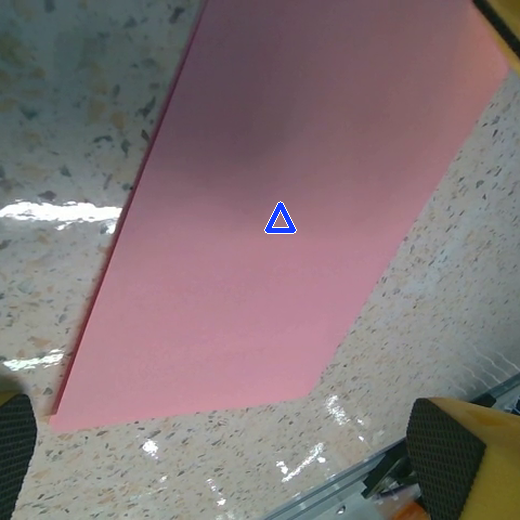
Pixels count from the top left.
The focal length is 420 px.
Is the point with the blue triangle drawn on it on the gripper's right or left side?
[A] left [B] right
[B]
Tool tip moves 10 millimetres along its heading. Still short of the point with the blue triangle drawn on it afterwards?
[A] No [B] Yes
[B]
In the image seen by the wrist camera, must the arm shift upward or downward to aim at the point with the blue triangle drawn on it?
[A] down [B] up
[B]
